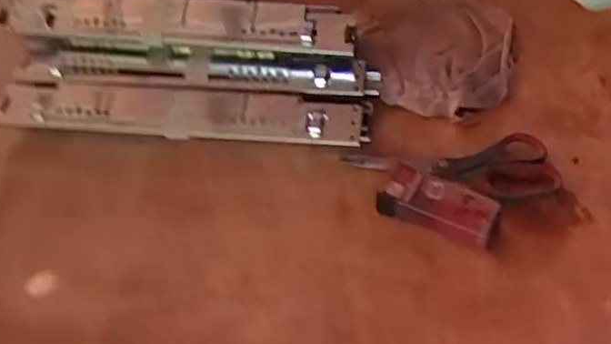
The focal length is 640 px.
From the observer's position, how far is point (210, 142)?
2.121 feet

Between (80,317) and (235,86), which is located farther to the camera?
(235,86)

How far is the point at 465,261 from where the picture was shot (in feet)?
1.855

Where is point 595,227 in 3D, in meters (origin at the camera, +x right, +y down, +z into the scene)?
(0.264, 0.051, 0.578)

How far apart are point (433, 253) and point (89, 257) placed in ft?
1.029

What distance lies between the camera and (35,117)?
0.670 meters

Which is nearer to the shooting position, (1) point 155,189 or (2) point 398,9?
(1) point 155,189

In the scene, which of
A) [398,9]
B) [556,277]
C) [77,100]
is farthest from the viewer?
[398,9]

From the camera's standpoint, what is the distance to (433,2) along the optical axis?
0.749 metres

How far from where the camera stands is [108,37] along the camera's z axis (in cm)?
70.9

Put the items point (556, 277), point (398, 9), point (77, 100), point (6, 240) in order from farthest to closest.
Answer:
point (398, 9) > point (77, 100) > point (6, 240) > point (556, 277)

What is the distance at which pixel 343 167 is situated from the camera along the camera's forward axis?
2.076ft

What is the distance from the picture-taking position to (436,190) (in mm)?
579

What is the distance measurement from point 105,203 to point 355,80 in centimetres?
28.1

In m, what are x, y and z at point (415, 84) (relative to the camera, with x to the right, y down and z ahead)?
(0.114, -0.091, 0.662)

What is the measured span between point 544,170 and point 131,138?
1.333 ft

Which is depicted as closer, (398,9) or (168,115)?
(168,115)

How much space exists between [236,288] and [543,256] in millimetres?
275

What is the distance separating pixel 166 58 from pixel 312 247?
0.274m

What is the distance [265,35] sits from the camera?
2.166ft

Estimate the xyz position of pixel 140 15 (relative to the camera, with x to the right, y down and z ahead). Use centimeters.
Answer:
(-17.5, -16.6, 68.9)

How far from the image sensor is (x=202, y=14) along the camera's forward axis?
67.6cm

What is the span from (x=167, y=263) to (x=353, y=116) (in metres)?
0.226
